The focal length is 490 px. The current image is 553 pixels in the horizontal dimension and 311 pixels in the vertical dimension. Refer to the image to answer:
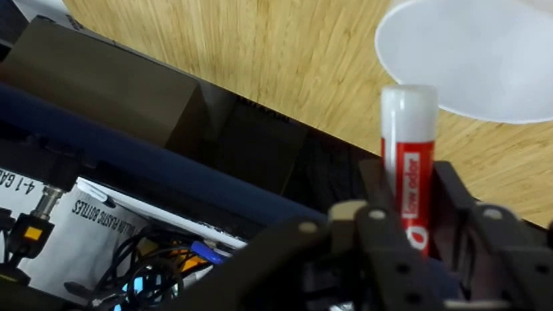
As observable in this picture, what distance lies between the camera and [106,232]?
32.93 inches

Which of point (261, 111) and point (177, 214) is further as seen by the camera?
point (261, 111)

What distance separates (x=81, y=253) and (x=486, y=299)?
2.520ft

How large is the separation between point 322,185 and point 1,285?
32.50 inches

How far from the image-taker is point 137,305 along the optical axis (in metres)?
0.864

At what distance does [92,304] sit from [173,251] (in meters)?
0.219

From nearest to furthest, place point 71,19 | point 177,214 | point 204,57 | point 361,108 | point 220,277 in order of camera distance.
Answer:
1. point 220,277
2. point 361,108
3. point 204,57
4. point 177,214
5. point 71,19

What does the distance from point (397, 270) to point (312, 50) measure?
293 millimetres

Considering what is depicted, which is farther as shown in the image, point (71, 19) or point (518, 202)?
point (71, 19)

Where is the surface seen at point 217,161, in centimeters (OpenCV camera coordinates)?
(-12.6, 1.2, 107.6)

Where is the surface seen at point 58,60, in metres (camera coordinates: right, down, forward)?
(-0.325, -0.144, 0.764)

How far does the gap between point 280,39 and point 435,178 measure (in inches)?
9.60

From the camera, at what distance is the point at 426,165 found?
0.499 ft

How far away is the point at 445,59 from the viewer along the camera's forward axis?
0.192 metres

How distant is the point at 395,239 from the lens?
0.373 feet

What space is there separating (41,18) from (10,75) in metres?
0.099

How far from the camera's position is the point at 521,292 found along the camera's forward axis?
90 millimetres

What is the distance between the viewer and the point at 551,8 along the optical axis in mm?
128

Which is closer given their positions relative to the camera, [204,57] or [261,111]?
[204,57]

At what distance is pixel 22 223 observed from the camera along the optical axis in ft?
1.369

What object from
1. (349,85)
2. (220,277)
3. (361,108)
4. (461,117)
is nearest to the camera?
(220,277)

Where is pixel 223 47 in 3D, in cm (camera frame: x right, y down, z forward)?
(-4.6, -9.5, 43.2)

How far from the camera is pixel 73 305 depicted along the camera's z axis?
1.367ft
